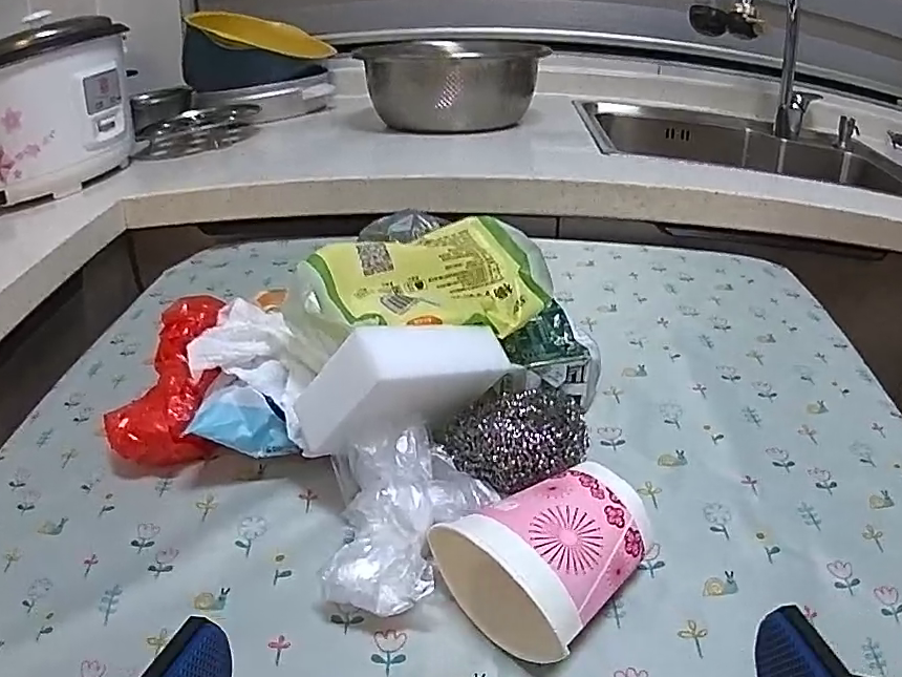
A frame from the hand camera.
Tell me how wide the paper cup is.
A) 19.3 centimetres B) 9.3 centimetres C) 4.5 centimetres
-> B)
Which sits closer to the camera, the paper cup or the red bag, in this frame?
A) the red bag B) the paper cup
-> B)
How far off is the red bag at column 145, row 429 from the paper cup at column 529, row 567?
A) 13.0 centimetres B) 25.1 centimetres
-> B)
